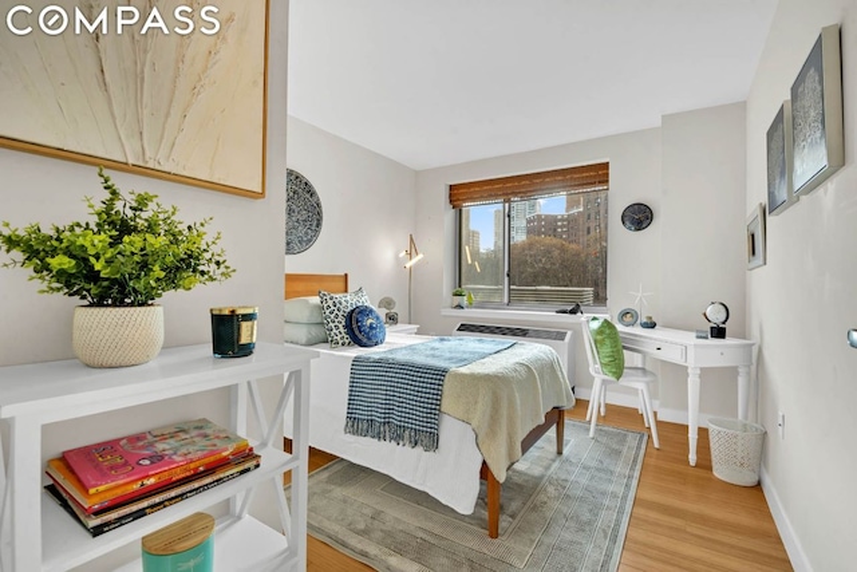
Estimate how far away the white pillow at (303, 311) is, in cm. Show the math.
Endpoints: (283, 309), (322, 309)
Actual size ≈ 28.7 cm
Size in the image = 322 - 283 = 39 px
Focal length ≈ 400 px
Depth = focal length × actual size / size in the image = 400 × 28.7 / 39 = 294.4 cm
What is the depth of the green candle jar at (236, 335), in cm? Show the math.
Endpoints: (233, 307), (233, 357)
Actual size ≈ 12.5 cm
Size in the image = 357 - 307 = 50 px
Depth = focal length × actual size / size in the image = 400 × 12.5 / 50 = 100.0 cm
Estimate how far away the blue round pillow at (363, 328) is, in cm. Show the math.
Endpoints: (365, 304), (365, 347)
Actual size ≈ 30.0 cm
Size in the image = 347 - 304 = 43 px
Depth = focal length × actual size / size in the image = 400 × 30.0 / 43 = 279.1 cm
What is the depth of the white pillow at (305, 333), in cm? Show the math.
Endpoints: (283, 333), (326, 335)
Actual size ≈ 31.3 cm
Size in the image = √((326 - 283)² + (335 - 333)²) = 43 px
Depth = focal length × actual size / size in the image = 400 × 31.3 / 43 = 291.2 cm
